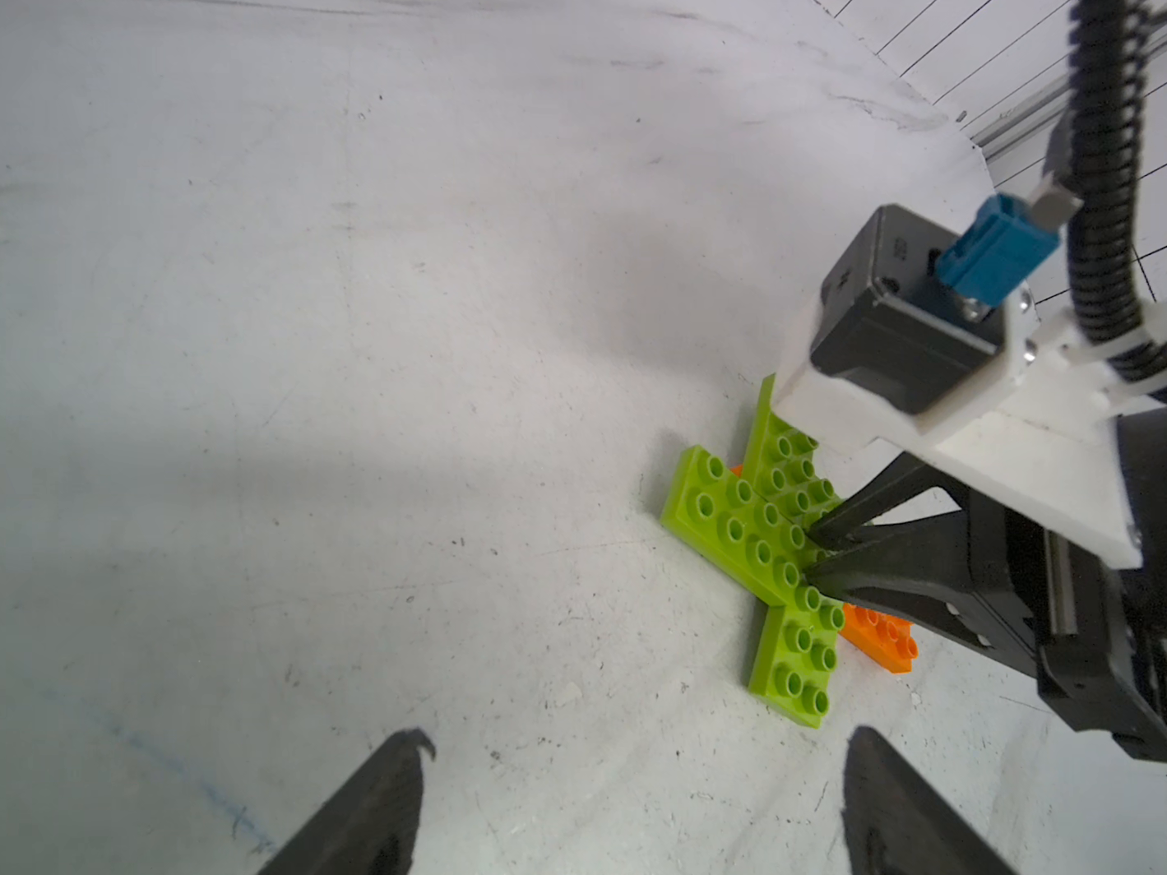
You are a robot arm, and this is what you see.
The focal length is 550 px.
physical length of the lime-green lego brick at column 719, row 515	0.065m
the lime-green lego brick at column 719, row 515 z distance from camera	0.207m
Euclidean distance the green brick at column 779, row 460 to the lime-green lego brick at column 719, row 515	0.049m
